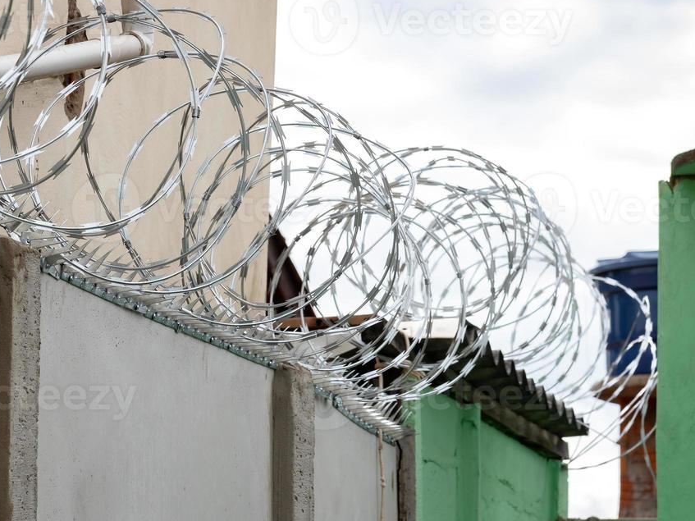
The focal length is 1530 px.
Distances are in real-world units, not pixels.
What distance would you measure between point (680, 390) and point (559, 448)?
4151 mm

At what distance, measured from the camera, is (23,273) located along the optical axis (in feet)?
11.7

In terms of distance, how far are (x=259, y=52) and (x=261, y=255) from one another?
105 centimetres

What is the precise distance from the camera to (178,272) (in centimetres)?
373

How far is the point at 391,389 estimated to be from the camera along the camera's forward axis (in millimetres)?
6050

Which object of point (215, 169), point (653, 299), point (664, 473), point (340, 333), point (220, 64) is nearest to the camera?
point (220, 64)

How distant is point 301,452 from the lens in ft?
18.0

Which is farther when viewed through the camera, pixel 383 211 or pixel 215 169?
pixel 215 169

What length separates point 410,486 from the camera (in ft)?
22.9

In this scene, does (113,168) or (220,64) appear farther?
(113,168)

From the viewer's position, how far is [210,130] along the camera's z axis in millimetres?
7182

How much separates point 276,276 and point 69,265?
46.8 inches

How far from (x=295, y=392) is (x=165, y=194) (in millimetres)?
2066

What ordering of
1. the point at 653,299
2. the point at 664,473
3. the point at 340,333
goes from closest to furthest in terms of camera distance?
the point at 340,333, the point at 664,473, the point at 653,299

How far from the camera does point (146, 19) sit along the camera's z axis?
12.2 ft

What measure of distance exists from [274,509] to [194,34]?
2.58 m

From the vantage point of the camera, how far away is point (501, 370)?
24.1 feet

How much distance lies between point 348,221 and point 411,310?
38 centimetres

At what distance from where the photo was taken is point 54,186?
5.49 metres

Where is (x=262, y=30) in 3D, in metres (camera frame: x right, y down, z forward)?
(-0.44, -1.18, 7.84)

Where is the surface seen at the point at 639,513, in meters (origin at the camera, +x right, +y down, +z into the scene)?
(2.85, 2.47, 14.94)

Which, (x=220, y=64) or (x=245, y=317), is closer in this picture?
(x=220, y=64)

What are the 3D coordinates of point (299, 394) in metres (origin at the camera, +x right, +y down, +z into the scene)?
(-0.17, 0.48, 5.51)
